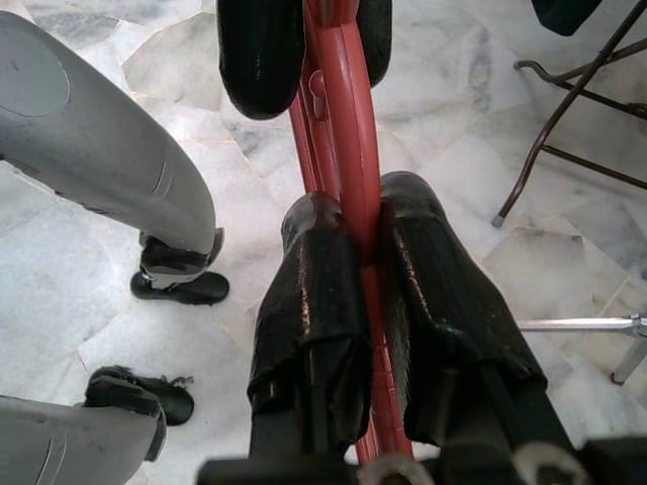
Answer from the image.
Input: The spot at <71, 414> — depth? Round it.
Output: 32 cm
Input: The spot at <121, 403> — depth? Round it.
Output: 40 cm
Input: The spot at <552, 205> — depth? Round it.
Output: 106 cm
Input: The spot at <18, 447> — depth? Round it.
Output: 26 cm
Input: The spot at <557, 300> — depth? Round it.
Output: 96 cm
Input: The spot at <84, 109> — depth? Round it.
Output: 24 cm
